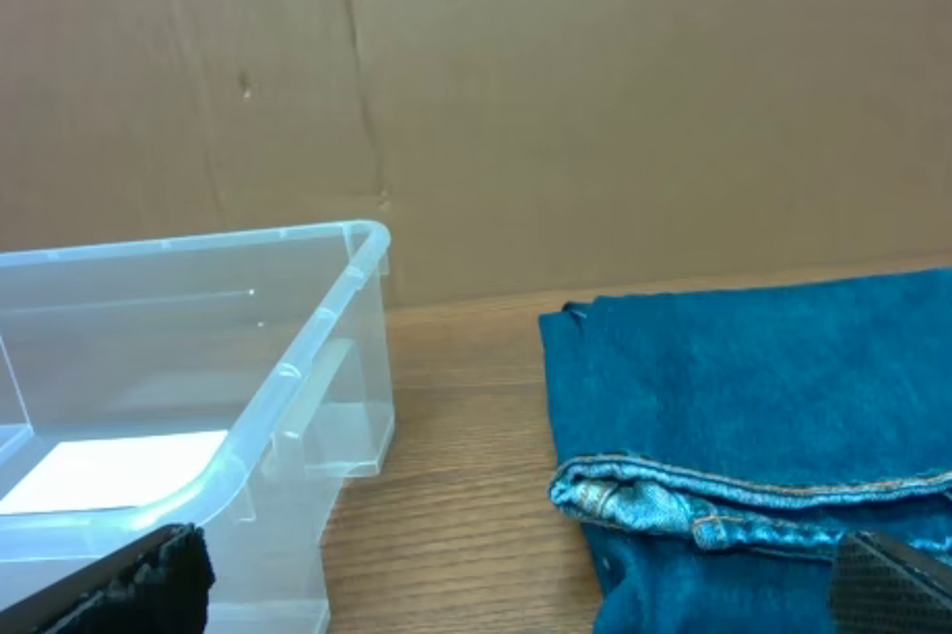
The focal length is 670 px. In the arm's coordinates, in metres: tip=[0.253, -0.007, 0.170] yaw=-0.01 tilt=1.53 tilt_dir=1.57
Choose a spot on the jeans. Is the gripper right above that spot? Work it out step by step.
Jeans: at (907, 405)
Where the gripper would land: below the image
Gap right in the image: about 0.180 m
Gap up in the image: about 0.212 m
Image right, in the arm's axes = (cos(yaw), sin(yaw)) = (cos(-0.01), sin(-0.01)) = (1.000, -0.010)
Image up, in the arm's axes = (-sin(yaw), cos(yaw)) = (0.010, 1.000)
Move = gap right * image right + gap up * image up = 0.180 * (1.000, -0.010) + 0.212 * (0.010, 1.000) = (0.182, 0.210) m
Target = tip + move = (0.253, -0.007) + (0.182, 0.210) = (0.435, 0.203) m
Length of the move = sqrt(0.182^2 + 0.210^2) = 0.278 m
Lined up (within 0.02 m)? 0.278 >= 0.02, so no
